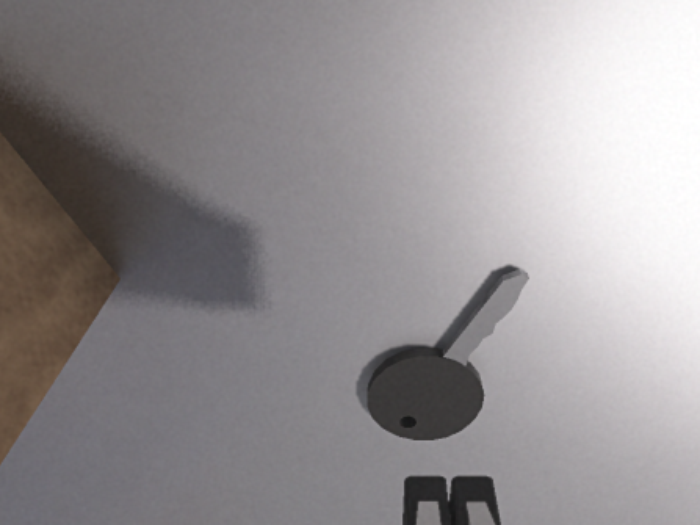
Between point 321,469 and the key at 440,375, the one that lies farther from the camera is point 321,469.
The real-world distance between the key at 440,375 and point 525,323 is approximately 0.022 meters.
From the viewpoint of this photo, point 614,149 is 0.106 meters away.
